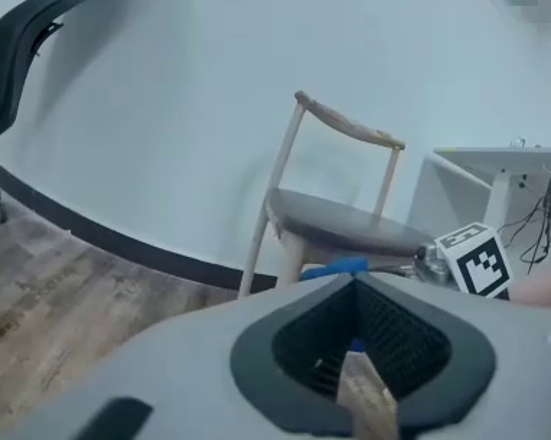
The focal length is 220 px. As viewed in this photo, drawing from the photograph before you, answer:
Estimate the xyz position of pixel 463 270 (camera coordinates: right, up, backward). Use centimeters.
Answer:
(17.7, -6.1, -16.4)

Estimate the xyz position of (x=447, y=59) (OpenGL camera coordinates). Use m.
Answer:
(0.808, 0.778, -0.645)

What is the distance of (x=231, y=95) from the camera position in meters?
0.671

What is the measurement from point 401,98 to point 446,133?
31.0 cm

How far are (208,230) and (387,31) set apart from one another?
107.4 cm

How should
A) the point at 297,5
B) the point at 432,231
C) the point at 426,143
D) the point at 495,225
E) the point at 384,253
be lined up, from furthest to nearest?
the point at 432,231 → the point at 426,143 → the point at 297,5 → the point at 495,225 → the point at 384,253

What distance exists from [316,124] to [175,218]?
585mm

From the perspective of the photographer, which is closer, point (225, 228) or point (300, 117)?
point (300, 117)

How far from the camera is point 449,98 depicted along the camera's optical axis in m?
0.701

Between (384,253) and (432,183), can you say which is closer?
(384,253)

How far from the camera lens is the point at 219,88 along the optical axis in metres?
0.661

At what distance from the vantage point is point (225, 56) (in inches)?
24.84

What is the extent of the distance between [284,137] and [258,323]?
0.525 m

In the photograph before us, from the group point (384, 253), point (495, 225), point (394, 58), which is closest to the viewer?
point (384, 253)

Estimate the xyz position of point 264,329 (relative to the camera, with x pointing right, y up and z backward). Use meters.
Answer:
(-0.005, -0.037, -0.075)

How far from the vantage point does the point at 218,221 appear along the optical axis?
30.64 inches

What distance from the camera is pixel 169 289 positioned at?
2.370 ft

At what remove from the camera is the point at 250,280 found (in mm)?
633

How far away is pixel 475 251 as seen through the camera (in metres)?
0.161

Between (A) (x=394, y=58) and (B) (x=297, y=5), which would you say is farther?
(A) (x=394, y=58)

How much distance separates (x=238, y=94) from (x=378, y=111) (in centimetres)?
53.5

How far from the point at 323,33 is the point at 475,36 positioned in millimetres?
1012

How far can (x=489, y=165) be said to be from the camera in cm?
54.7
